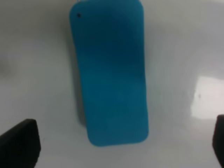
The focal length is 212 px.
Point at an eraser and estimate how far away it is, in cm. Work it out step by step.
Pixel: (110, 73)
Edge pixels: (79, 73), (145, 71)
Apparent size = √((145 - 79)² + (73 - 71)²) = 66 px
Physical size ≈ 4.8 cm
Depth = focal length · physical size / apparent size = 212 · 4.8 / 66 = 15.4 cm
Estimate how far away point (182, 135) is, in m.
0.179
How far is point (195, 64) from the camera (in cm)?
16.1
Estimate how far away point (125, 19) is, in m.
0.142
